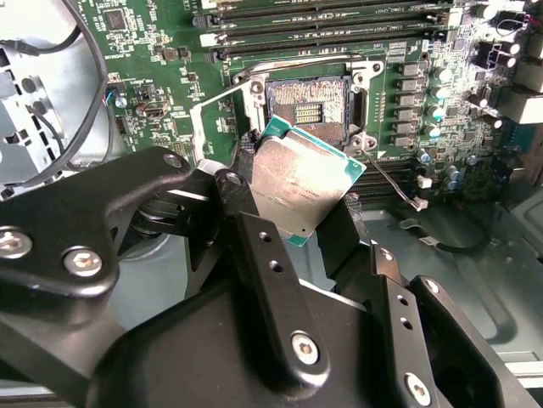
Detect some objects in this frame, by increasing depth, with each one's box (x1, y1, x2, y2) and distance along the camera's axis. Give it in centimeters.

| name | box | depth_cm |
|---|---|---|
| black RAM slot | [224, 12, 428, 40] | 21.0 |
| silver capacitor | [501, 42, 520, 55] | 21.1 |
| black RAM slot | [215, 29, 433, 60] | 21.9 |
| black cable | [0, 26, 81, 56] | 22.3 |
| silver capacitor | [433, 66, 453, 82] | 22.7 |
| green motherboard | [79, 0, 526, 200] | 22.9 |
| silver capacitor | [467, 94, 488, 108] | 23.6 |
| silver capacitor | [482, 114, 503, 129] | 23.8 |
| silver capacitor | [115, 97, 128, 109] | 24.0 |
| metal CPU socket | [266, 76, 350, 145] | 24.0 |
| silver capacitor | [417, 149, 432, 163] | 25.7 |
| silver capacitor | [445, 165, 460, 181] | 26.4 |
| black cable | [389, 208, 491, 255] | 27.1 |

